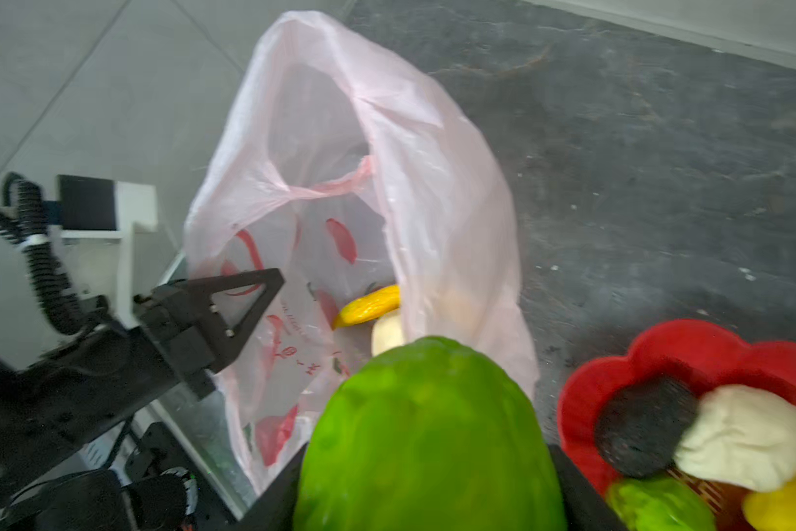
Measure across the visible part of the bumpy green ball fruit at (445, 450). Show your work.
Actual size ≈ 5.5 cm
Edge pixels: (307, 450), (547, 450)
Size in the image = 547 − 307 = 240 px
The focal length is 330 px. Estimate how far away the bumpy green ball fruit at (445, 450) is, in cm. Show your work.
Distance = focal length × actual size ÷ size in the image = 330 × 5.5 ÷ 240 = 7.6 cm
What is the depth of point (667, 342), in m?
0.28
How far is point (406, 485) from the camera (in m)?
0.06
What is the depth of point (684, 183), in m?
0.35
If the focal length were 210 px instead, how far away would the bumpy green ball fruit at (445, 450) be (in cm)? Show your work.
Distance = focal length × actual size ÷ size in the image = 210 × 5.5 ÷ 240 = 4.8 cm
